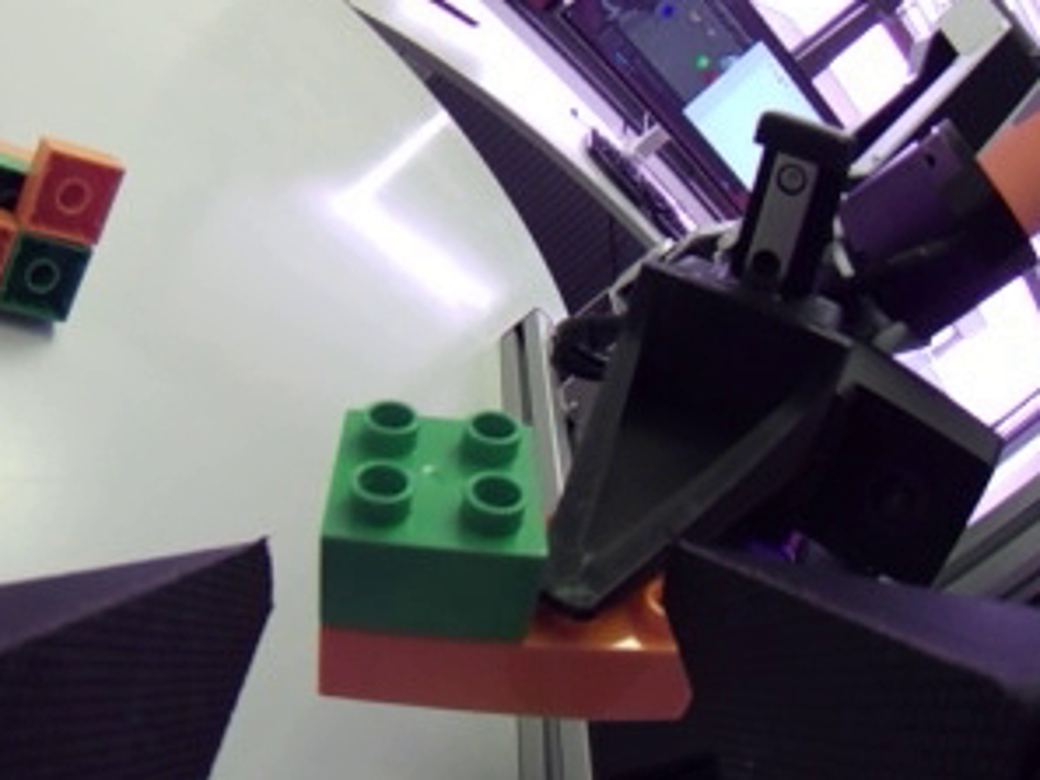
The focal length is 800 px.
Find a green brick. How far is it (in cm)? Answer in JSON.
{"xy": [435, 529], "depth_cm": 10.9}
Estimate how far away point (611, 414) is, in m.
0.150
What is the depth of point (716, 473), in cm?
13.6
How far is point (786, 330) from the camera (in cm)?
15.8
